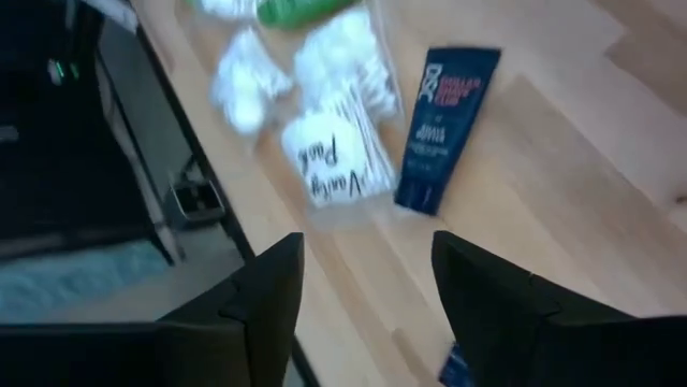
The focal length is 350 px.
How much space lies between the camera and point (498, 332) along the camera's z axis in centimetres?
7.1

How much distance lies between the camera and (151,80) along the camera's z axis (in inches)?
18.71

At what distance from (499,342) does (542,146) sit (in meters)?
0.15

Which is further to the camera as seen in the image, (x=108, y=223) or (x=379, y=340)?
(x=108, y=223)

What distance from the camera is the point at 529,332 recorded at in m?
0.06

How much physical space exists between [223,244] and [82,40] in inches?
20.44

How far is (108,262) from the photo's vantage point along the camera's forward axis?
6.152ft

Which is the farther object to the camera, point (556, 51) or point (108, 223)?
point (108, 223)

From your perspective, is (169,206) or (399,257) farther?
(169,206)

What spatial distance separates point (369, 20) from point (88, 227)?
7.377 feet

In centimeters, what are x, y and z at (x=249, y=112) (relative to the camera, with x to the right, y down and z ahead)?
(-8.3, -7.2, 31.1)

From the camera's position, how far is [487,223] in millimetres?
211

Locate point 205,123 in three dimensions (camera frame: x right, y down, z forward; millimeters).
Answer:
(-156, -79, 396)

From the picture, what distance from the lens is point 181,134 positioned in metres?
0.43

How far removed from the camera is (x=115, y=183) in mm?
2191

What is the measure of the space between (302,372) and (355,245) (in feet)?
0.46

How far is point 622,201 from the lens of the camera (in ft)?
0.56

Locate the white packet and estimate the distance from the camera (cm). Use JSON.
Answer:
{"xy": [330, 162], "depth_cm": 24.6}
